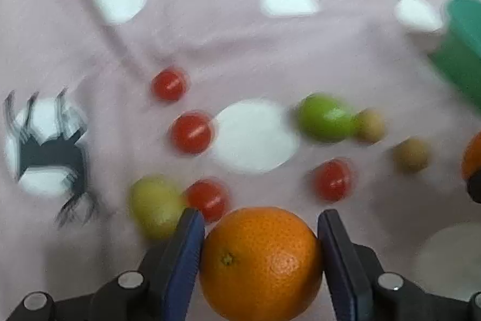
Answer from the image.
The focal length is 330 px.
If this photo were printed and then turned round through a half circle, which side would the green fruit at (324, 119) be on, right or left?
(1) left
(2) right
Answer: (1)
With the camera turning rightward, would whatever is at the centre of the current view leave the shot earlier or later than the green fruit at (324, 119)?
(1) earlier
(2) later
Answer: (1)
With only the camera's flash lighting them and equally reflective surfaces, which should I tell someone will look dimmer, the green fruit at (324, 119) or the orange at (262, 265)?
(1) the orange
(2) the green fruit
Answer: (2)
